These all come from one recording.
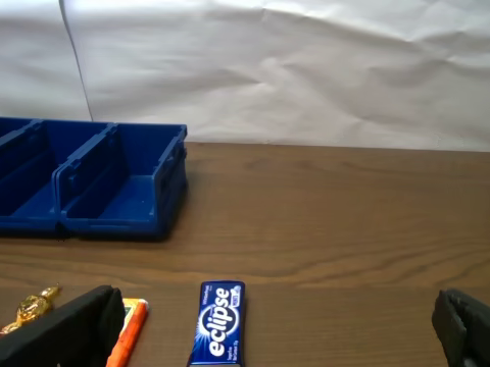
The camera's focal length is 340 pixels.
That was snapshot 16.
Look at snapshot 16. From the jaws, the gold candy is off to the left as seen in the photo.
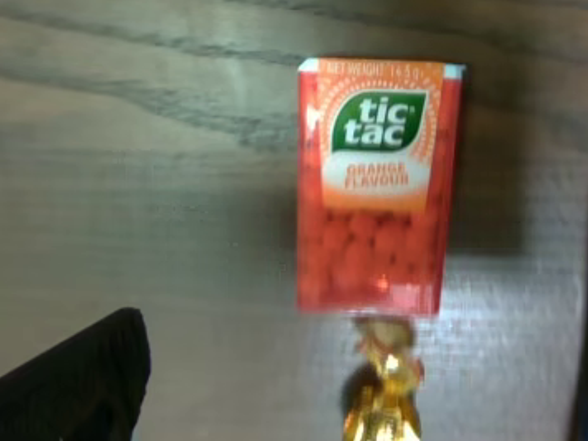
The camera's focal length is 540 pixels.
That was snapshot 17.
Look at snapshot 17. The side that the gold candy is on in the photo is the right.
